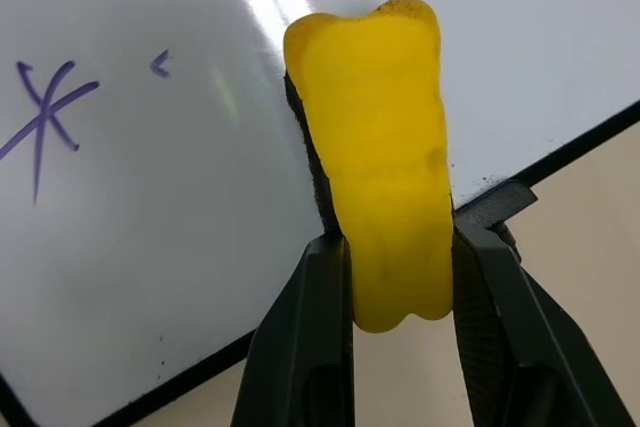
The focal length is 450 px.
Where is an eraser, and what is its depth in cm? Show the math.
Position in the image: (382, 203)
Edges: (356, 17), (409, 314)
Span in the image = sqrt((409 - 356)**2 + (314 - 17)**2) = 302 px
Real span ~ 6.1 cm
Depth = focal length * real span / span in the image = 450 * 6.1 / 302 = 9.1 cm
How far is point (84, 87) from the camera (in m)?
0.110
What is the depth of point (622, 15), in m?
0.122
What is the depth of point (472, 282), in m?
0.080
